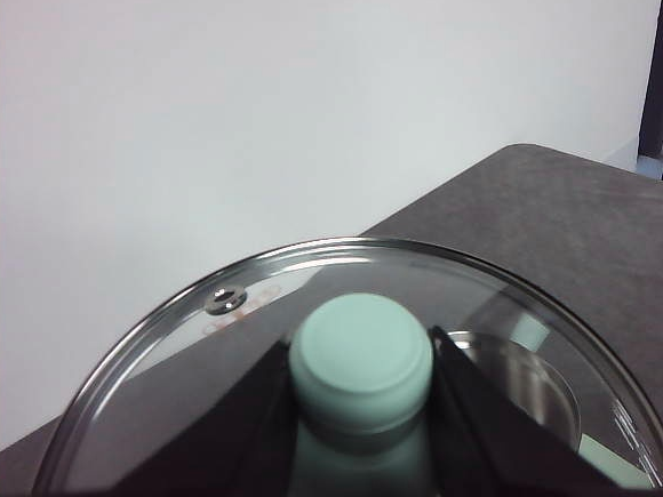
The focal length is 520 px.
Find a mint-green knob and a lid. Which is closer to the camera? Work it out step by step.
Mint-green knob: at (359, 351), depth: about 10.4 cm
Lid: at (182, 359), depth: about 15.7 cm
Comparison: 10.4 < 15.7
Closer to the camera: mint-green knob
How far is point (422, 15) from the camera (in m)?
0.79
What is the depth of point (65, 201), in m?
0.55
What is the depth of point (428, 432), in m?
0.11
